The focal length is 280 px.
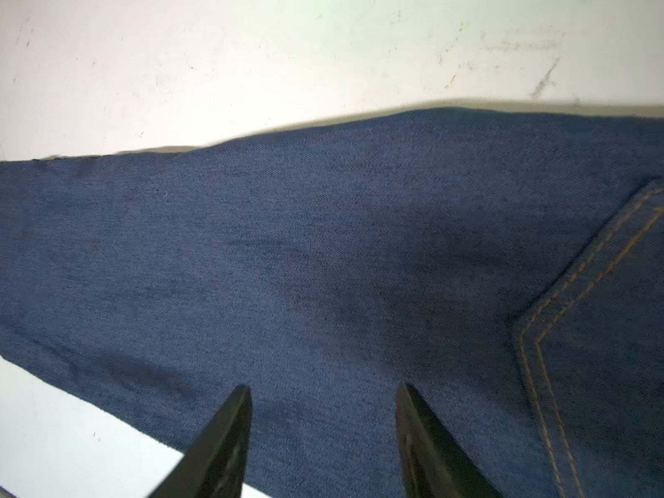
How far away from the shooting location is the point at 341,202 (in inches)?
6.37

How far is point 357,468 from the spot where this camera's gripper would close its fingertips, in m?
0.08

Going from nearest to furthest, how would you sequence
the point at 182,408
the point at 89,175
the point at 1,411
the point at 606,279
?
the point at 606,279 → the point at 182,408 → the point at 89,175 → the point at 1,411

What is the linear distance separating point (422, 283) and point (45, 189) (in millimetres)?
345

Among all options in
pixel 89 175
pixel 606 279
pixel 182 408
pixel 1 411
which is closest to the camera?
pixel 606 279

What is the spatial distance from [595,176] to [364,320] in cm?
11.9

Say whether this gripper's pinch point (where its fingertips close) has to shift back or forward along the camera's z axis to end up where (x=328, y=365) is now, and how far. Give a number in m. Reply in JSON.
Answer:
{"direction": "forward", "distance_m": 0.065}

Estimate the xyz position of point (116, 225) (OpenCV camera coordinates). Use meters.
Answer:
(-0.176, -0.018, 0.221)

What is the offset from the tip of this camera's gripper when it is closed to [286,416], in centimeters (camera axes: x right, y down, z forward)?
(-2.2, 4.3, 6.9)

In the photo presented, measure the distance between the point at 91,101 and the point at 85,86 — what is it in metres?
0.02

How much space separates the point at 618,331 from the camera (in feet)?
0.40

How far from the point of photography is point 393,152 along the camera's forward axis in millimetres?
152

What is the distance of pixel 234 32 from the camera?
21.2cm

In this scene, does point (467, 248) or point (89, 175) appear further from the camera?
point (89, 175)

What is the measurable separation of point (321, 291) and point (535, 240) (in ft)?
0.35

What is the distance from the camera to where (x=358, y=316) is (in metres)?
0.16

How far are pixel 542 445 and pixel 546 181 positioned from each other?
0.11 metres

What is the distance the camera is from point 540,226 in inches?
5.07

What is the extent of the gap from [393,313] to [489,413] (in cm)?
6.2

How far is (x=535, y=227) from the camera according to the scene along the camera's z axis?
0.424 ft

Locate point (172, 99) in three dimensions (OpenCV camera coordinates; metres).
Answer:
(-0.134, -0.117, 0.226)

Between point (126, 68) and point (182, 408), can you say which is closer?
point (182, 408)

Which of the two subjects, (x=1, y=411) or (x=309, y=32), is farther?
(x=1, y=411)

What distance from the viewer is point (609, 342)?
123mm

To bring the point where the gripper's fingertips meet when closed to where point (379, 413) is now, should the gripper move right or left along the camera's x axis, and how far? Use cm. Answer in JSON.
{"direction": "right", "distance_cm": 3.0}

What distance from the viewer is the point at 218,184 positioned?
187 millimetres

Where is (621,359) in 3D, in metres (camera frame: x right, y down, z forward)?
(0.121, 0.043, 0.122)
